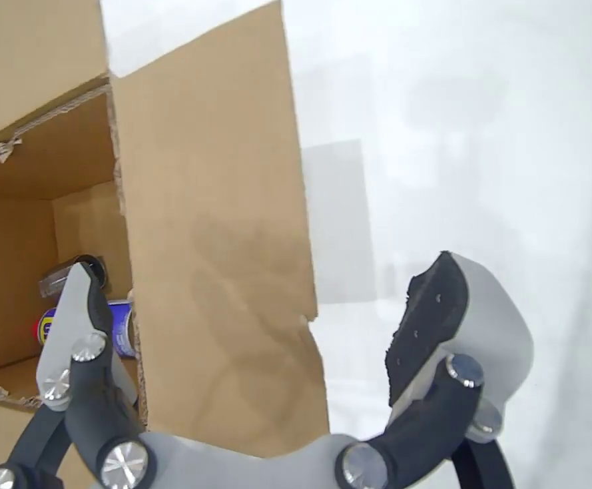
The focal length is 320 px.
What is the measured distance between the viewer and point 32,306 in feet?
1.292

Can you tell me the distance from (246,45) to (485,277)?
0.478ft

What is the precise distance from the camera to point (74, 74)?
0.648 feet

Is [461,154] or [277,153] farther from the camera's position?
[461,154]

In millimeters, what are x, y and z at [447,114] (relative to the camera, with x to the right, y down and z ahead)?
(127, -110, 280)

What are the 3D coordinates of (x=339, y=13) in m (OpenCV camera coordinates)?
(0.041, -0.220, 0.303)

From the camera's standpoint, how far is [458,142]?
279mm

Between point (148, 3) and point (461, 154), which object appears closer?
point (461, 154)

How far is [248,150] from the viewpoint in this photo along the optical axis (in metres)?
0.157

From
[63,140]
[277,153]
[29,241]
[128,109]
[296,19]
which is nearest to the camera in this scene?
[277,153]

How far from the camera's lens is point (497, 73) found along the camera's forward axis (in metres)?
0.268

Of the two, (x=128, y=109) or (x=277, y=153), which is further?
(x=128, y=109)

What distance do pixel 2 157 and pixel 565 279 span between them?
49.0cm

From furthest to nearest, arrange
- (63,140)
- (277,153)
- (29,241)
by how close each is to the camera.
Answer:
(29,241) > (63,140) > (277,153)

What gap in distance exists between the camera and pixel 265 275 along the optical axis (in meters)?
0.158

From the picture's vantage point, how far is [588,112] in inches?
9.88

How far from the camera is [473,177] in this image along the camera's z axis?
0.277 metres

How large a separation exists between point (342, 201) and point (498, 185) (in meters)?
0.129

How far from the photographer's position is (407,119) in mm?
290

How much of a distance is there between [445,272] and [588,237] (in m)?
0.247

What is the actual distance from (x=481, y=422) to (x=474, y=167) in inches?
9.87

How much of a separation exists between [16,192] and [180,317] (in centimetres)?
37.1

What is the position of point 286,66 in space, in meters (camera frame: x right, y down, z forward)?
(-0.005, -0.082, 0.147)
